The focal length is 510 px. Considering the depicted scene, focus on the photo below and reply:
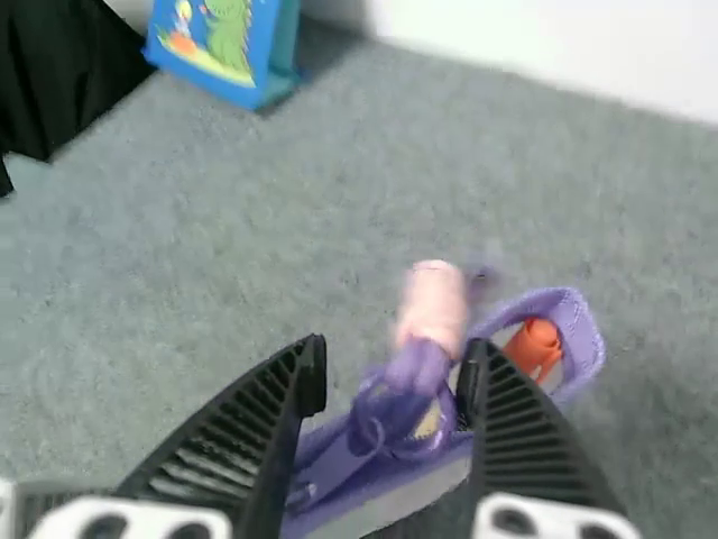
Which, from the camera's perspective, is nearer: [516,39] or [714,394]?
[714,394]

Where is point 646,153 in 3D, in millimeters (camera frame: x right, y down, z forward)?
(223, -84, 388)

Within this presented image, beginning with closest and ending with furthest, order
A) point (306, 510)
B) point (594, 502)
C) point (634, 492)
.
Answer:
1. point (594, 502)
2. point (306, 510)
3. point (634, 492)

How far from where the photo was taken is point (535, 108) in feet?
1.438

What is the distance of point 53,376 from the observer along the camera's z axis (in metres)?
0.379

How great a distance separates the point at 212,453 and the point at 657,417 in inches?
11.73

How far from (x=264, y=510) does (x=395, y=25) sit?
1.685 feet

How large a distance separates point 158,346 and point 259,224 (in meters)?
0.127

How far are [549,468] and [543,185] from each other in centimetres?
34.5

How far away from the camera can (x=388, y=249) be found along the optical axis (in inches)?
15.60

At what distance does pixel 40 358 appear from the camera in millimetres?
391

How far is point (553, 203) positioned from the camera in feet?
1.280

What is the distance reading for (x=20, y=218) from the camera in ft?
1.601

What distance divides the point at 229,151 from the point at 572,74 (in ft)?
1.032

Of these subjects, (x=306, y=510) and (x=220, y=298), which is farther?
(x=220, y=298)

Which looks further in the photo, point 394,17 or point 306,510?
point 394,17

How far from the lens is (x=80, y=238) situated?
0.450 meters

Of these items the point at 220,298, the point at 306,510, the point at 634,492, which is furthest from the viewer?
the point at 220,298

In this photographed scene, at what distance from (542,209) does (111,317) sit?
0.343 meters

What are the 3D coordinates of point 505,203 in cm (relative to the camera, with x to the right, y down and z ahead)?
(12.1, -4.7, 40.2)

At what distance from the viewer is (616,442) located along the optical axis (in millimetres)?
301

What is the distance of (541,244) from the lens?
1.237 feet

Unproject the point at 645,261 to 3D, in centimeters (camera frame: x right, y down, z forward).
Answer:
(20.1, -0.2, 35.1)
